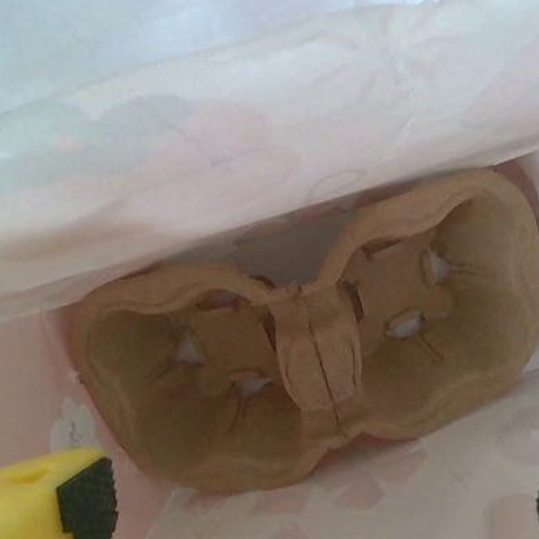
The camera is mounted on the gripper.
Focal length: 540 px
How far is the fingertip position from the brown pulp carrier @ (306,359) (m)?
0.123
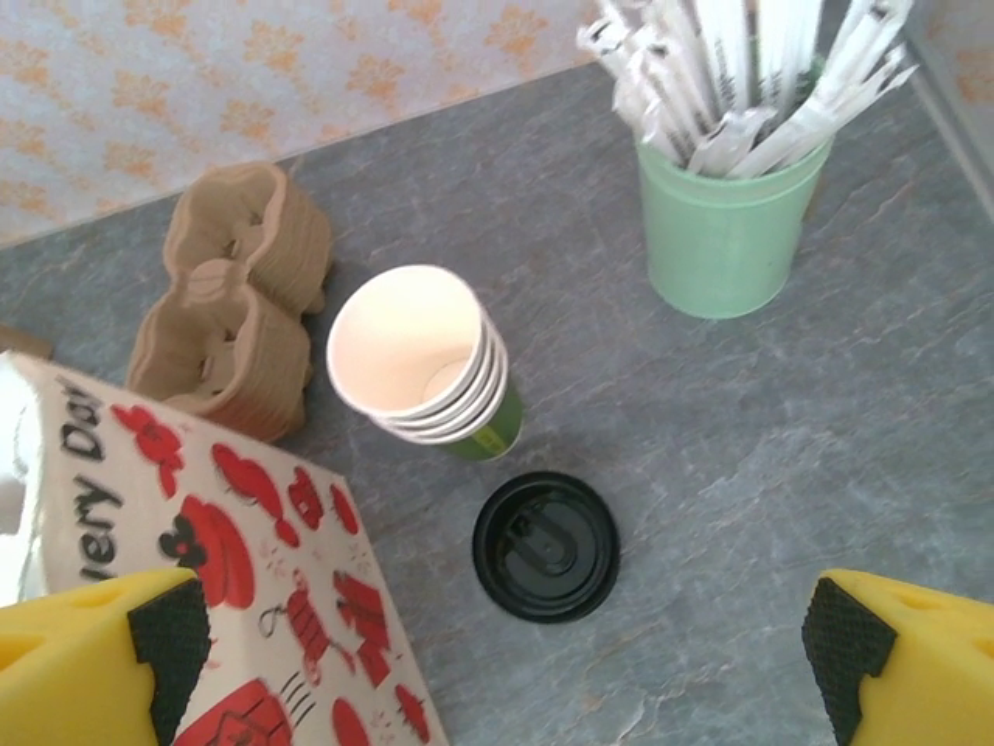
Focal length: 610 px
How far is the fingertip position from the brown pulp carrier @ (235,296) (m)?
0.408
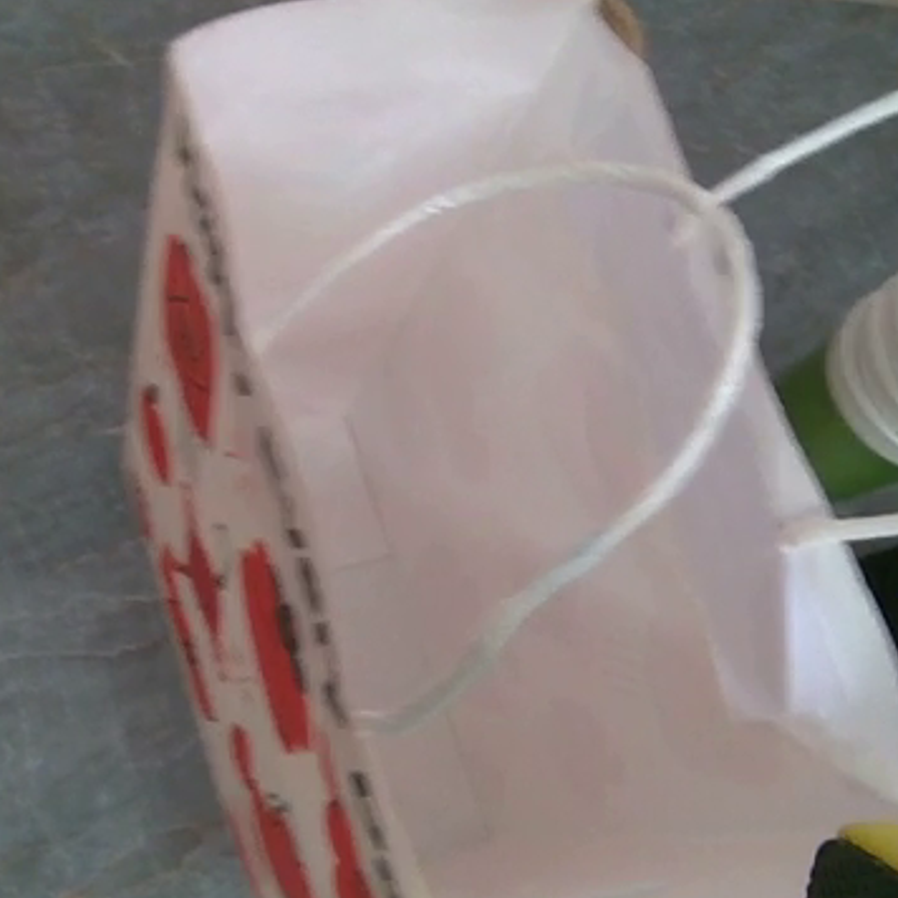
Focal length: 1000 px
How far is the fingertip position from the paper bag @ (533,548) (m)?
0.261
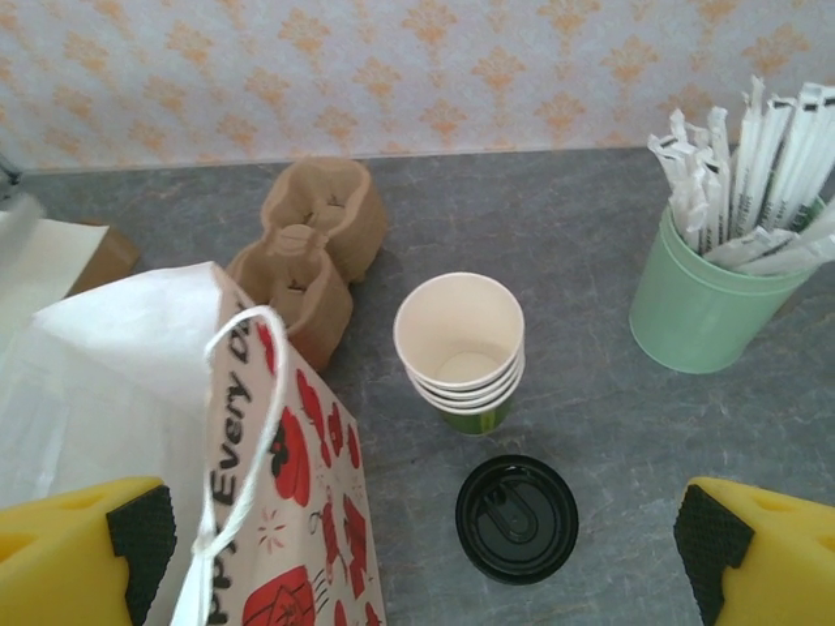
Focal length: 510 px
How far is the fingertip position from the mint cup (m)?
0.360
